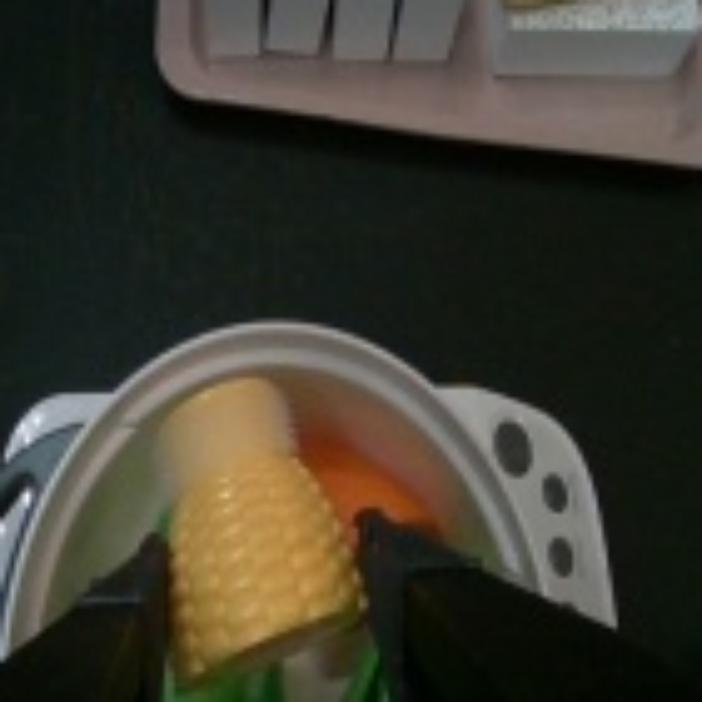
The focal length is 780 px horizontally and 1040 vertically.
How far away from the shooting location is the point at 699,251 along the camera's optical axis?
14.21 inches

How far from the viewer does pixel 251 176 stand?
33.9 cm

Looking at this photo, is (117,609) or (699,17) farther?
(699,17)

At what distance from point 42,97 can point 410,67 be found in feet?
0.54

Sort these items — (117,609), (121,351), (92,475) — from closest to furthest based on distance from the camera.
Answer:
(117,609)
(92,475)
(121,351)

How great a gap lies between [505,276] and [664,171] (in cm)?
8.4

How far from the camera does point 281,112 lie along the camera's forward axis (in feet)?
1.12

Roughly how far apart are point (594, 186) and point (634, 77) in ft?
0.14

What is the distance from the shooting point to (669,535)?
12.74 inches

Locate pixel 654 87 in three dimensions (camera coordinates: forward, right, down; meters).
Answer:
(0.378, 0.134, -0.087)

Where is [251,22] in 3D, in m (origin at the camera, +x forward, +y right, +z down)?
(0.336, -0.043, -0.104)

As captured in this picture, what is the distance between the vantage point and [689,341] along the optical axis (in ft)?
1.14

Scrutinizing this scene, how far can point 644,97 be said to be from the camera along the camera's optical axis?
37.6 centimetres

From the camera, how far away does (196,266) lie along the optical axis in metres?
0.32

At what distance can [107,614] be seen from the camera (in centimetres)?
10.5

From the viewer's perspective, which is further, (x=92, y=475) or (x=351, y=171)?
(x=351, y=171)

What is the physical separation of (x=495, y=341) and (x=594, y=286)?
0.159 feet

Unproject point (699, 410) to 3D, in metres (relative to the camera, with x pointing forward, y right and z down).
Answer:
(0.340, 0.141, 0.019)

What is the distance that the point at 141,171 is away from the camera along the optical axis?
0.33 meters

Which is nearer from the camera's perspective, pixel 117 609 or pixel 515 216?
pixel 117 609

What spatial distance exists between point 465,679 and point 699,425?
0.907 ft

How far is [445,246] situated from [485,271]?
0.061 ft

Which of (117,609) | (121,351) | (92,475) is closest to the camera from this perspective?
(117,609)
